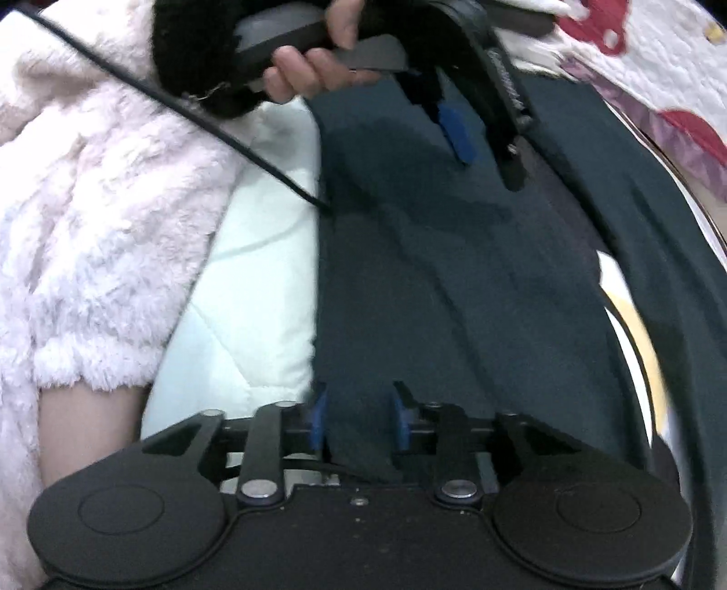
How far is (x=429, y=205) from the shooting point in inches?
8.72

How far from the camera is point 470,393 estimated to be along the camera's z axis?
170mm

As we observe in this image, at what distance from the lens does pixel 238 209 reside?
7.43 inches

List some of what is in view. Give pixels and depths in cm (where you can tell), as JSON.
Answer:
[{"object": "black cable", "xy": [204, 123]}, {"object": "white quilt", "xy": [254, 272], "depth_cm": 17.7}]

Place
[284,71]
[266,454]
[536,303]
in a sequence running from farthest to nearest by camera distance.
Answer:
[536,303] → [284,71] → [266,454]

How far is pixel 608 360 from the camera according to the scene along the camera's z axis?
180 millimetres

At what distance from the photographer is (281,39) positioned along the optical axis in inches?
5.25

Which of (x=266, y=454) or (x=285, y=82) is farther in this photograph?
(x=285, y=82)

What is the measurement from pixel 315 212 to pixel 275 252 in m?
0.04

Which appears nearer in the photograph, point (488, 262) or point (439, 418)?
point (439, 418)

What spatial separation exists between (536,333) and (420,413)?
0.407ft

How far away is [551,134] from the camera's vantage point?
262 mm

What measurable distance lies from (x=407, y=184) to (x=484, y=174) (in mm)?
65

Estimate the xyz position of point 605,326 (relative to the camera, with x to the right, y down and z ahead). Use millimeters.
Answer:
(164, 9, 190)

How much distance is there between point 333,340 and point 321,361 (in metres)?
0.01

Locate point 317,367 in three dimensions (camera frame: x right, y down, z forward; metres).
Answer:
(-0.025, 0.027, 0.170)

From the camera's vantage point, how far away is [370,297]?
0.624 ft

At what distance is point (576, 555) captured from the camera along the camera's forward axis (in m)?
0.03
